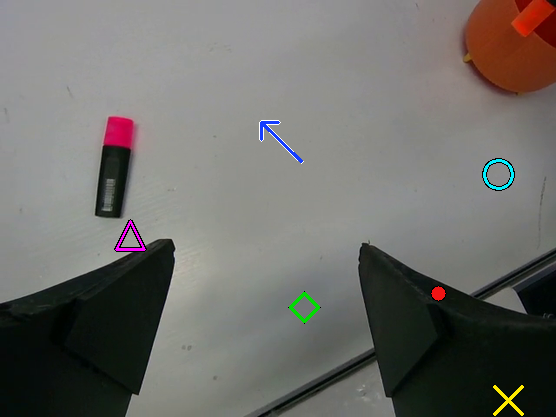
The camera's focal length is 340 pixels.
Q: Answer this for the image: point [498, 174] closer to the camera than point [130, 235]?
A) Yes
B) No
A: B) No
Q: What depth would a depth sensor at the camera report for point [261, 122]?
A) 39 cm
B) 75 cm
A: A) 39 cm
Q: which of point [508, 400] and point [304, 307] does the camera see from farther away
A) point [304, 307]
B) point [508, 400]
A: A) point [304, 307]
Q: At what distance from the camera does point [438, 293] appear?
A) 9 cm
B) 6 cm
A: A) 9 cm
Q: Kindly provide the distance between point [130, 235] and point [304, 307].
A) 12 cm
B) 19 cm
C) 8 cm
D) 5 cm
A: B) 19 cm
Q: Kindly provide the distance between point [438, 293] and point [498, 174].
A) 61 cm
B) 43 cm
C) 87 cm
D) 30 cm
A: B) 43 cm
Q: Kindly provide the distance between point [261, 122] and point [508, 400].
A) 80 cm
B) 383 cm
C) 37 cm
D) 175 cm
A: C) 37 cm
